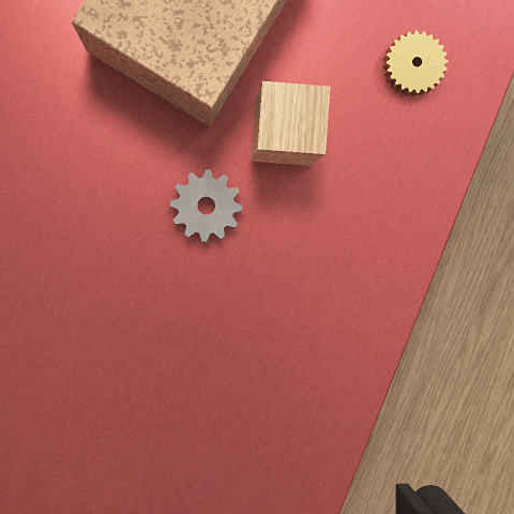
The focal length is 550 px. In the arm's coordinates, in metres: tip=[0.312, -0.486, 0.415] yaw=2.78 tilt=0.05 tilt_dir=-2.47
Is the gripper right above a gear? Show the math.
Gear: at (212, 193)
Going straight down, the gripper lands at: (191, 312)
Gap right in the picture ≈ 0.017 m
Gap up in the picture ≈ 0.092 m
Picture right, in the arm's axes = (cos(yaw), sin(yaw)) = (cos(2.78), sin(2.78)) = (-0.935, 0.354)
Picture up, in the arm's axes = (-sin(yaw), cos(yaw)) = (-0.354, -0.935)
Move = gap right · picture right + gap up · picture up = 0.017 · (-0.935, 0.354) + 0.092 · (-0.354, -0.935) = (-0.048, -0.080) m
New position = tip + move = (0.312, -0.486) + (-0.048, -0.080) = (0.264, -0.566) m
Distance to move = √((-0.048)² + (-0.080)²) = 0.093 m
Lined up (within 0.02 m)? 0.093 ≥ 0.02, so no
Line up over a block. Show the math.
Block: at (290, 123)
Going straight down, the gripper lands at: (191, 312)
Gap right in the picture ≈ 0.070 m
Gap up in the picture ≈ 0.137 m
Picture right, in the arm's axes = (cos(yaw), sin(yaw)) = (cos(2.78), sin(2.78)) = (-0.935, 0.354)
Picture up, in the arm's axes = (-sin(yaw), cos(yaw)) = (-0.354, -0.935)
Move = gap right · picture right + gap up · picture up = 0.070 · (-0.935, 0.354) + 0.137 · (-0.354, -0.935) = (-0.114, -0.103) m
New position = tip + move = (0.312, -0.486) + (-0.114, -0.103) = (0.198, -0.589) m
Distance to move = √((-0.114)² + (-0.103)²) = 0.154 m
Lined up before moving (within 0.02 m)? 0.154 ≥ 0.02, so no
